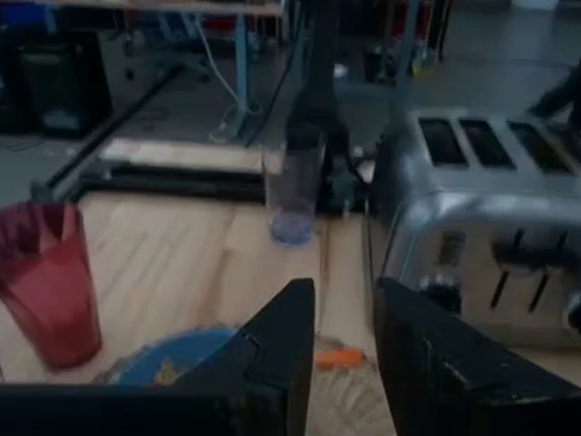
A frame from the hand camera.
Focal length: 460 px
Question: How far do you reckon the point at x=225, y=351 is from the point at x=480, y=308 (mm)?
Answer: 459

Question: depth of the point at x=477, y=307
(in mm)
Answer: 470

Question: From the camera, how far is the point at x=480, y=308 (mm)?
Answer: 471

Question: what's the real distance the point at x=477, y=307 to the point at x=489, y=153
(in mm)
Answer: 163

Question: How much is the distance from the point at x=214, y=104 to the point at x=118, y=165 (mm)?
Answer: 2775

